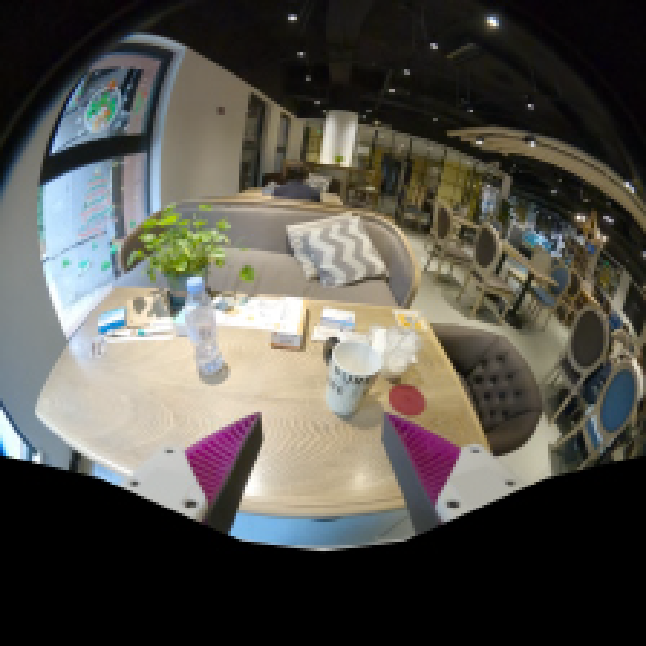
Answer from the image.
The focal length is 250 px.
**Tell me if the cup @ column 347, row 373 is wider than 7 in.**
No.

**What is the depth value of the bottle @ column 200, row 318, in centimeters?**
Looking through the camera, the bottle @ column 200, row 318 is about 41.8 cm away.

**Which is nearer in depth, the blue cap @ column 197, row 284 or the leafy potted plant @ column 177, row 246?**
Between the blue cap @ column 197, row 284 and the leafy potted plant @ column 177, row 246, the one that comes first in depth is the blue cap.

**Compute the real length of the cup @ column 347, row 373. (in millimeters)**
Based on the photo, the length of the cup @ column 347, row 373 is estimated at 133 mm.

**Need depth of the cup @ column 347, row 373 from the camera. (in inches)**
The cup @ column 347, row 373 lies at roughly 16.0 in from the camera.

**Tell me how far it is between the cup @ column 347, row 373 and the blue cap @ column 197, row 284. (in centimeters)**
The estimated distance from the blue cap @ column 197, row 284 to the cup @ column 347, row 373 is 30.3 cm.

